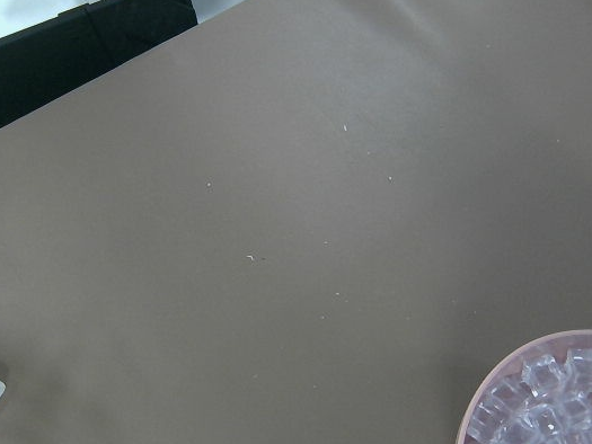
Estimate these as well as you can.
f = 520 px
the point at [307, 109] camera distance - 21.3 inches
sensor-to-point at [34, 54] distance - 21.3 inches
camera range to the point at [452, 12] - 23.3 inches
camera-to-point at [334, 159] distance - 20.3 inches
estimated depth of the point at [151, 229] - 19.2 inches
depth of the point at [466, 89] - 21.5 inches
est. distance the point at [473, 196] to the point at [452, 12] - 9.1 inches
